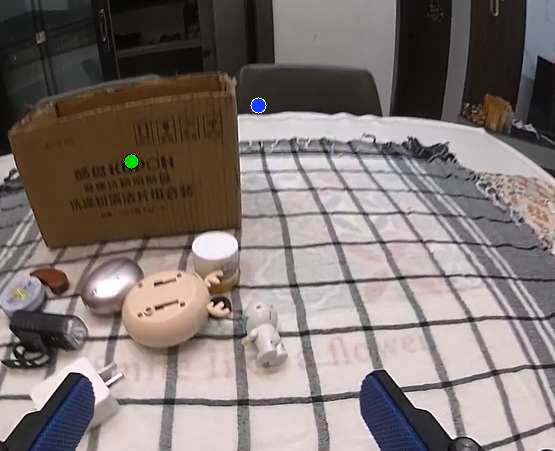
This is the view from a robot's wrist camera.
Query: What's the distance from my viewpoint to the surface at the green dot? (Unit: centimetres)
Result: 30.7
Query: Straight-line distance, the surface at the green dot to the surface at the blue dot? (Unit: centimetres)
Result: 55.8
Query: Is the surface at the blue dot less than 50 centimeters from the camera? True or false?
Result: False
